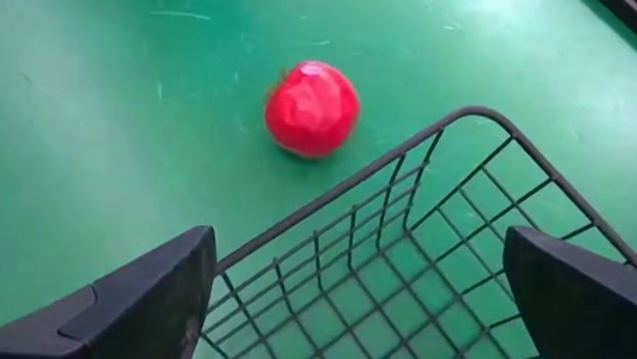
<question>Seen from the camera, which is farther off, the spot at column 296, row 48 or the spot at column 591, row 337?
Options: the spot at column 591, row 337 | the spot at column 296, row 48</question>
<answer>the spot at column 296, row 48</answer>
<question>Looking at this photo, is the spot at column 509, row 34 farther from the camera than the spot at column 463, row 335?
Options: Yes | No</question>
<answer>Yes</answer>
<question>Along the viewing direction, how far away is the spot at column 605, row 262?
Options: 17.2 cm | 8.2 cm</question>
<answer>8.2 cm</answer>
<question>For this image, determine the depth of the spot at column 461, row 290.
Options: 15.5 cm | 7.5 cm | 3.6 cm | 32.2 cm</question>
<answer>32.2 cm</answer>
<question>Is the spot at column 156, row 189 less than 14 cm away from where the picture was taken?
Options: No | Yes</question>
<answer>No</answer>
<question>Could you tell me how far apart the spot at column 509, row 34 and the spot at column 296, row 48 really are?
Options: 12.0 cm | 20.2 cm | 7.1 cm</question>
<answer>20.2 cm</answer>
